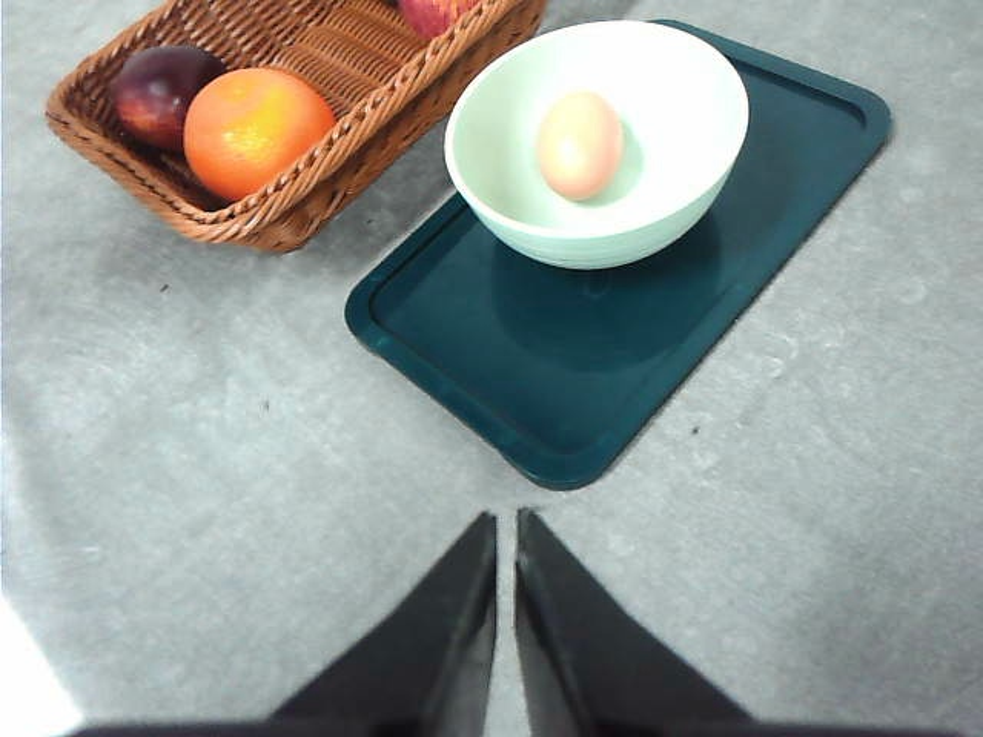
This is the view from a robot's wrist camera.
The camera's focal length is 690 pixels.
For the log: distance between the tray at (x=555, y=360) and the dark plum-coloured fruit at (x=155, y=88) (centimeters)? 26.3 cm
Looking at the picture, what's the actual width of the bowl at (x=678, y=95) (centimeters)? 13.5 cm
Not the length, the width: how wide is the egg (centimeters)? 4.5 cm
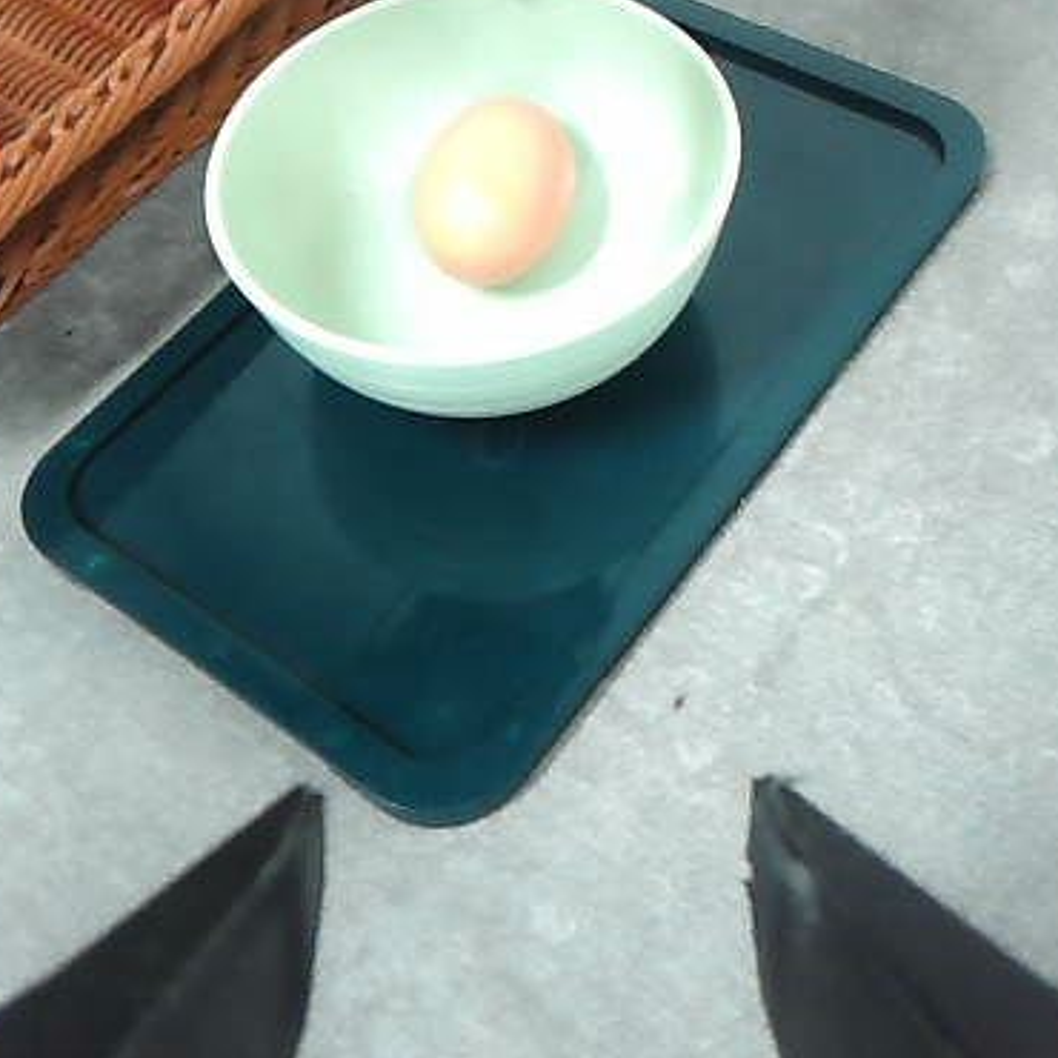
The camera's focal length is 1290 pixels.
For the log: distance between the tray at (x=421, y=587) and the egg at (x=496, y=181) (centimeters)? 11.3 cm
